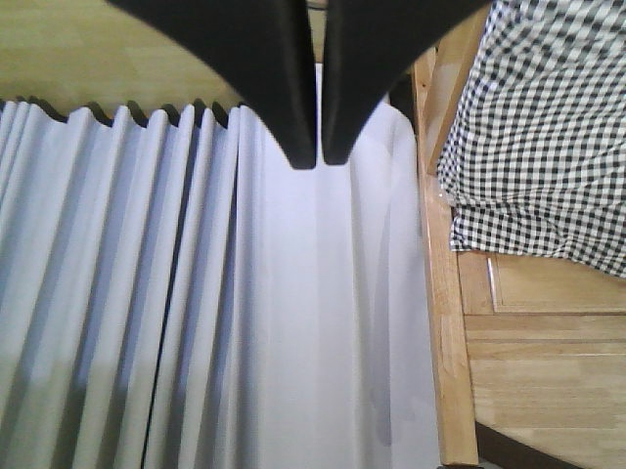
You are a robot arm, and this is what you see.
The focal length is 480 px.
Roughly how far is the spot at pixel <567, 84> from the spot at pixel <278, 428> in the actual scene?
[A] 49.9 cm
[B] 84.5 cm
B
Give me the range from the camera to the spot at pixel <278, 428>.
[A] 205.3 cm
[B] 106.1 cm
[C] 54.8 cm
B
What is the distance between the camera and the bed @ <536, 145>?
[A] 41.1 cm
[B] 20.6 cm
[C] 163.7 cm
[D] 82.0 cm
D
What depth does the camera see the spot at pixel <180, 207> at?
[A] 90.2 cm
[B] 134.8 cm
B
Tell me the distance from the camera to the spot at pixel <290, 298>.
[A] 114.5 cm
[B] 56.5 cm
A
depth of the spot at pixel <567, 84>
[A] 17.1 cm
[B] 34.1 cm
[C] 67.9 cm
C
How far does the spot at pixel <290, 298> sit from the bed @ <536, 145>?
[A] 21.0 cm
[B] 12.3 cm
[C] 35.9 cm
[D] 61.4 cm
D
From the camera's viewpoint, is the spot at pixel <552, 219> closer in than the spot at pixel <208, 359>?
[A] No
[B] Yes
B
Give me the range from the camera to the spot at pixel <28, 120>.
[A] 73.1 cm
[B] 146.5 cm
B
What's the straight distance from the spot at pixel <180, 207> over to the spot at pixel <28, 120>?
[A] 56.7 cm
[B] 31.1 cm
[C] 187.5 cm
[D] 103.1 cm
A
